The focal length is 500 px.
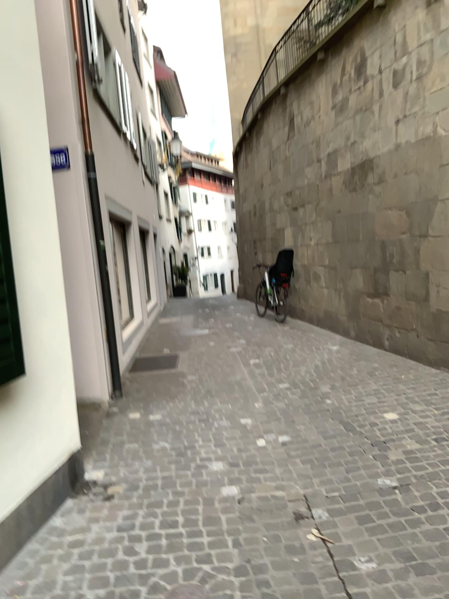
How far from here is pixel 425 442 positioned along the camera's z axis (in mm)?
3518

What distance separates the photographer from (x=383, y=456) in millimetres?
3379

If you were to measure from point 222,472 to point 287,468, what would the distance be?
44 cm

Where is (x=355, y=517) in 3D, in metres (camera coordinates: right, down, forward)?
(0.70, 1.18, 2.71)

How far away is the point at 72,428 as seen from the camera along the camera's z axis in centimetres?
327

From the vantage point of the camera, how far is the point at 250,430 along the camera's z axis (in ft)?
13.3

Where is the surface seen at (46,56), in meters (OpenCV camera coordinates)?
(-1.14, -1.54, 3.21)

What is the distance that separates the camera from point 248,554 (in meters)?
2.45

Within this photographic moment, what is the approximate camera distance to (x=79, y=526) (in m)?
2.75

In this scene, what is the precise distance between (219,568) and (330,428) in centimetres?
184

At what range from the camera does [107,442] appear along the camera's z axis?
395cm

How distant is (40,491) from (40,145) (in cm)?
200

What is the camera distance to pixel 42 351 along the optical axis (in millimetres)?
2961

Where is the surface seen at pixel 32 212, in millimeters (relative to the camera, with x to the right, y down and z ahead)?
(-1113, -489, 2900)

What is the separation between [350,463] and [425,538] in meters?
0.89

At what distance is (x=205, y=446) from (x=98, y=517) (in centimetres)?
109

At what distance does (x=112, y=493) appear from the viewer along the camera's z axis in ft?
10.2
